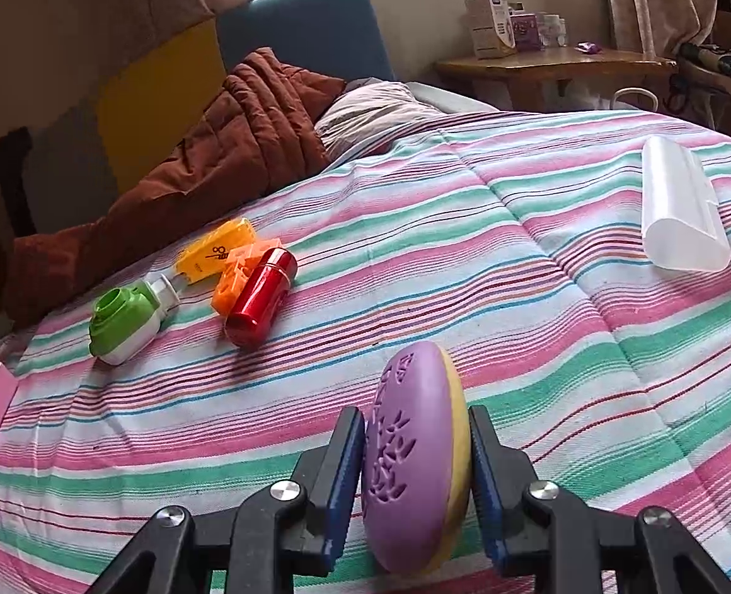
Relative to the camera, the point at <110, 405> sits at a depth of 208 mm.
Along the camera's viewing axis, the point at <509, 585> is 83 mm out.
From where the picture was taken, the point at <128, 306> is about 240 mm away.
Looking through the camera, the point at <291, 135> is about 434 mm away.
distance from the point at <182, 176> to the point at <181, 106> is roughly 556 mm
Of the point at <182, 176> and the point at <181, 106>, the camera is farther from the point at <181, 106>.
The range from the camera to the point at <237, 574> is 53 mm.
